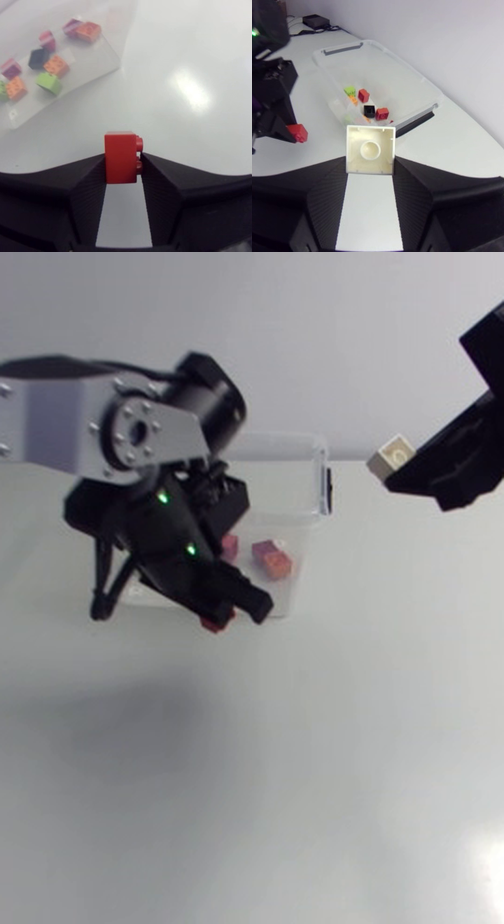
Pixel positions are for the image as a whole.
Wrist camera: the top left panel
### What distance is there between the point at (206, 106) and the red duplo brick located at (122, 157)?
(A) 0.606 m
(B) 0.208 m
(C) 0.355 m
B

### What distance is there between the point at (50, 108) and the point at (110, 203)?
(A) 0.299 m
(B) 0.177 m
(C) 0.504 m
B

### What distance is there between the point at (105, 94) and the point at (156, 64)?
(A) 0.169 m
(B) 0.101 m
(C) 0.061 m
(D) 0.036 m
B

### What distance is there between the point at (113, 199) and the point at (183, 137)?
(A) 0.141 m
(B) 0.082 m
A

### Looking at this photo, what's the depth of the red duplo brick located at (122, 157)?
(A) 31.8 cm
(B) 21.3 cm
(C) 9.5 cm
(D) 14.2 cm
C

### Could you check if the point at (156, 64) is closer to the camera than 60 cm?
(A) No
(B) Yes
B

